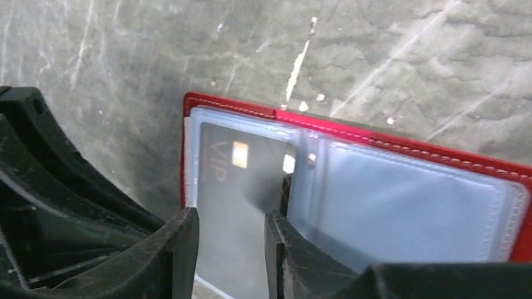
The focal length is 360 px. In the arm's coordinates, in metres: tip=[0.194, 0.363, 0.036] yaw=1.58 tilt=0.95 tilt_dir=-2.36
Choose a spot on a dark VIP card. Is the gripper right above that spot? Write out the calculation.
Dark VIP card: at (245, 167)
Going straight down, the gripper lands at: (259, 205)
Offset right in the picture ≈ -0.008 m
Offset up in the picture ≈ 0.015 m
Picture right, in the arm's axes = (cos(yaw), sin(yaw)) = (cos(1.58), sin(1.58)) = (-0.009, 1.000)
Picture up, in the arm's axes = (-sin(yaw), cos(yaw)) = (-1.000, -0.009)
Move = offset right × picture right + offset up × picture up = -0.008 × (-0.009, 1.000) + 0.015 × (-1.000, -0.009) = (-0.015, -0.008) m
New position = tip + move = (0.194, 0.363) + (-0.015, -0.008) = (0.179, 0.355) m
Length of the move = √((-0.015)² + (-0.008)²) = 0.017 m
Lined up (within 0.02 m)? 0.017 < 0.02, so yes
